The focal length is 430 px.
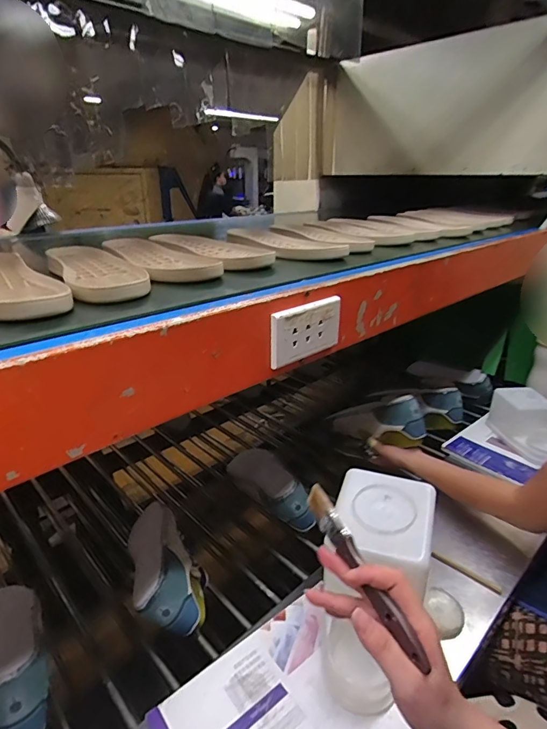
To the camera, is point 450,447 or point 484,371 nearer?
point 450,447

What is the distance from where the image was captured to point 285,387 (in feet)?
4.720

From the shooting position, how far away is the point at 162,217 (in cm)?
260.6

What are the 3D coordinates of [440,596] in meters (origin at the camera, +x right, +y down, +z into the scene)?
(0.256, 0.355, 0.656)

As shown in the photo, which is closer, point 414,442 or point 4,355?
point 4,355

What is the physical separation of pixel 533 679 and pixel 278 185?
5.449 ft

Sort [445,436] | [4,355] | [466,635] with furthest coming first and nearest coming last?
[445,436]
[466,635]
[4,355]

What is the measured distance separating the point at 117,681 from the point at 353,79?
5.615 ft

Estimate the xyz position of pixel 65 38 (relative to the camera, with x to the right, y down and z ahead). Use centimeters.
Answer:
(-47.5, -74.5, 98.1)

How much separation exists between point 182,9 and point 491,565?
843 millimetres

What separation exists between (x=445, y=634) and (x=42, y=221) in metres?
1.164

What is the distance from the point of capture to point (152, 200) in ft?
8.363

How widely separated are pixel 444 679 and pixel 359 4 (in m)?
0.650

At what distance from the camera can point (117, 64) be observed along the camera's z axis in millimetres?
1114

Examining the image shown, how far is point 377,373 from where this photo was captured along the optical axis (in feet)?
5.409

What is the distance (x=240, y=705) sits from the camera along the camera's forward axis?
0.526m

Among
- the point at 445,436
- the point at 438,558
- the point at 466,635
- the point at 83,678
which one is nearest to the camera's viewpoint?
the point at 466,635

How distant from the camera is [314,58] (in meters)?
1.460

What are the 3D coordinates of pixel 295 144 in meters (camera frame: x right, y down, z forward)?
(0.073, -0.725, 1.415)

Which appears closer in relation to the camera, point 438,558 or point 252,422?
point 438,558

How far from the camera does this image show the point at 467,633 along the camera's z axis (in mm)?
647

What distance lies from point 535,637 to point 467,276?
0.668 metres

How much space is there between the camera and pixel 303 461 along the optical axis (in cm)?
147.8
